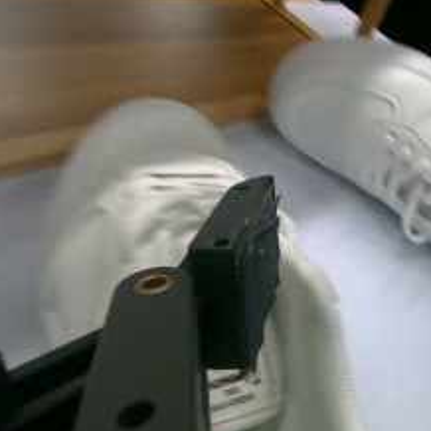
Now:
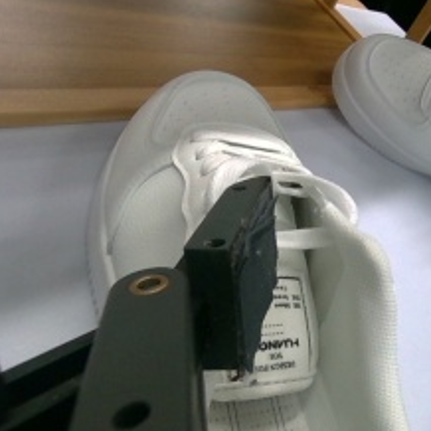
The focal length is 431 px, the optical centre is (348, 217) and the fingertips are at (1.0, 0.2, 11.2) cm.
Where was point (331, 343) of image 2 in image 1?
[292, 366]
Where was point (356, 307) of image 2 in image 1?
[304, 332]
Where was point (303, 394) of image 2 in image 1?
[273, 421]
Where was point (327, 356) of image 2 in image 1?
[291, 380]
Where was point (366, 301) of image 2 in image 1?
[311, 325]
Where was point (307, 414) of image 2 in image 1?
out of view
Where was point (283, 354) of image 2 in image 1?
[241, 388]
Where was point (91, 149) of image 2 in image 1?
[31, 199]
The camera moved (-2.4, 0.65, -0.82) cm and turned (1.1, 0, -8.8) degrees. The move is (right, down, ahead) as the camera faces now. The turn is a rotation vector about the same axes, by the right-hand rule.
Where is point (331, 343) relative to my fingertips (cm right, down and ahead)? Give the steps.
Match in image 1: (292, 366)
Lens distortion: small
With the camera's turn undone = (292, 366) rotated by (-1.1, 0, 8.8) degrees = (269, 365)
Shift in x = 269 - 331 = -62 px
Pixels from centre = 269 - 348 = -79 px
Depth = (focal length * move right - pixels from centre * move ahead) / shift = (431 * (-2.4) - (-79) * (-0.82)) / (-62) = (-1034.4 - 64.78) / (-62) = -1099.18 / (-62) = 17.7 cm
Right of the camera = (x - centre x) * depth / focal length = (331 - 348) * 17.7 / 431 = -0.7 cm
Down from the camera = (y - centre y) * depth / focal length = (343 - 217) * 17.7 / 431 = 5.2 cm
From the fingertips = (right, down, depth) - fingertips = (-0.7, 5.2, 17.7) - (1.0, 0.2, 11.2) = (-1.7, 5.0, 6.5) cm
Is that point where the fingertips would close? no
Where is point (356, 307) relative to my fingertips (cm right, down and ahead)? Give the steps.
Match in image 1: (304, 332)
Lens distortion: small
With the camera's turn undone = (304, 332) rotated by (-1.1, 0, 8.8) degrees = (286, 333)
Shift in x = 286 - 356 = -70 px
Pixels from centre = 286 - 348 = -62 px
Depth = (focal length * move right - pixels from centre * move ahead) / shift = (431 * (-2.4) - (-62) * (-0.82)) / (-70) = (-1034.4 - 50.84) / (-70) = -1085.24 / (-70) = 15.5 cm
Right of the camera = (x - centre x) * depth / focal length = (356 - 348) * 15.5 / 431 = 0.3 cm
Down from the camera = (y - centre y) * depth / focal length = (307 - 217) * 15.5 / 431 = 3.2 cm
From the fingertips = (right, down, depth) - fingertips = (0.3, 3.2, 15.5) - (1.0, 0.2, 11.2) = (-0.7, 3.0, 4.3) cm
Is that point where the fingertips would close? no
